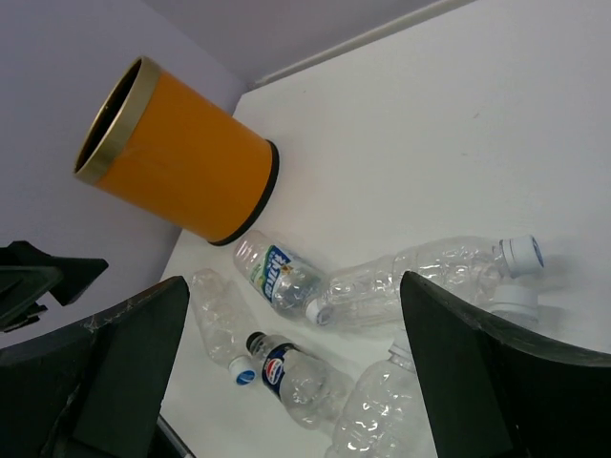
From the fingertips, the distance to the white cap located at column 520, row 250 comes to 220mm.
